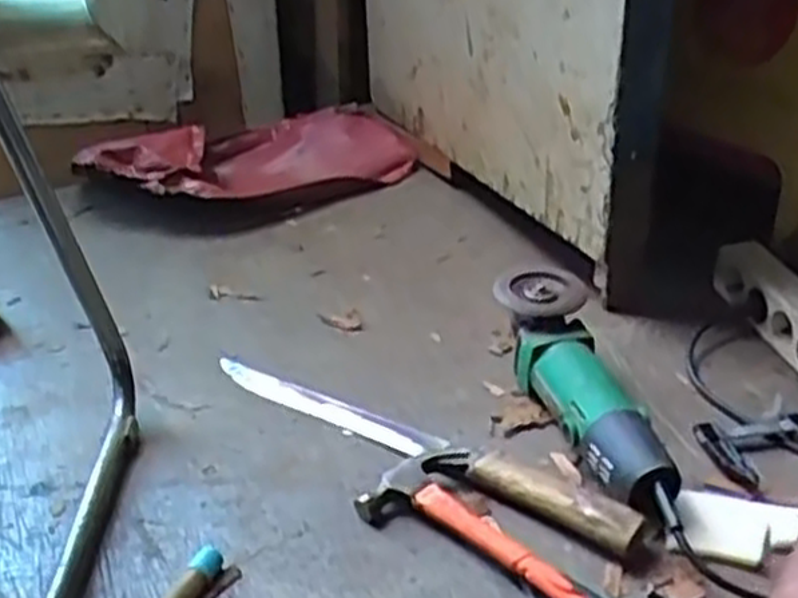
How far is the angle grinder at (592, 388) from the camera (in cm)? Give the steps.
Endpoints: (535, 266), (667, 527)
Actual size ≈ 25.7 cm
Apparent size = √((667 - 535)² + (527 - 266)²) = 292 px
Focal length ≈ 950 px
Depth = focal length × actual size / apparent size = 950 × 25.7 / 292 = 83.6 cm
